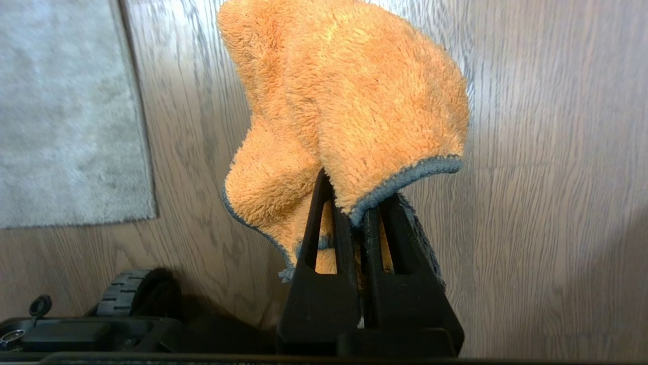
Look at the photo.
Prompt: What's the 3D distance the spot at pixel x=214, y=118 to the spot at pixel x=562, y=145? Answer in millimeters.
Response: 564

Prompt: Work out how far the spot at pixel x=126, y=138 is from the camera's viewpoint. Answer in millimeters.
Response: 527

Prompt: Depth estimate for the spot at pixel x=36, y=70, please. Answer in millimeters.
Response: 517

